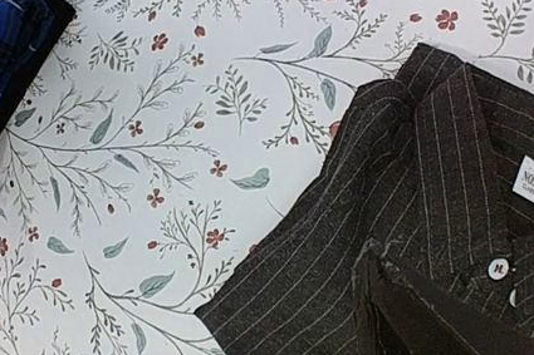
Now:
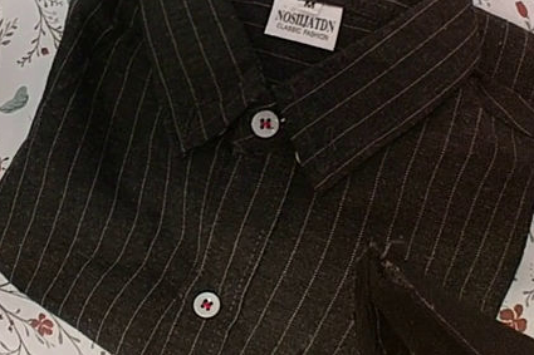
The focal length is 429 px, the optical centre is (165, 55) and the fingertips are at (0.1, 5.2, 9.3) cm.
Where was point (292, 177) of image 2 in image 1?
[502, 312]
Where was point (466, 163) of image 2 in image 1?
out of view
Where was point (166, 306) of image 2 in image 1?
out of view
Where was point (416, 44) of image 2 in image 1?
out of view
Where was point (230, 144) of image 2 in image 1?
[468, 279]
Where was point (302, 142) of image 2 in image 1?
[521, 289]
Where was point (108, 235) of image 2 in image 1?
[340, 331]
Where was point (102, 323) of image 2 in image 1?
out of view
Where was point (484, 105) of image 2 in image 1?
out of view
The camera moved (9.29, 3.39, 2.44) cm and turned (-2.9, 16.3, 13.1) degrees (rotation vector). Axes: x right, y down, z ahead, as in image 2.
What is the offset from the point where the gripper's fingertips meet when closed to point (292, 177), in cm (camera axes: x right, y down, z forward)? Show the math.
In image 1: (502, 312)
Lens distortion: too large to triangulate
Depth: about 16.4 cm
Right of the camera: about 5.1 cm
Down from the camera: about 5.0 cm
Offset = (right, down, depth) - fingertips = (5.1, 5.0, 16.4) - (0.1, 5.2, 9.3) = (5.0, -0.2, 7.1) cm
Between the fingers? no
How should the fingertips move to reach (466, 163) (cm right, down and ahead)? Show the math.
In image 1: out of view, so can't triangulate
Depth: about 14.2 cm
Right of the camera: about 12.4 cm
Down from the camera: about 4.5 cm
Offset = (right, down, depth) - fingertips = (12.4, 4.5, 14.2) - (0.1, 5.2, 9.3) = (12.3, -0.7, 4.9) cm
Between the fingers? no
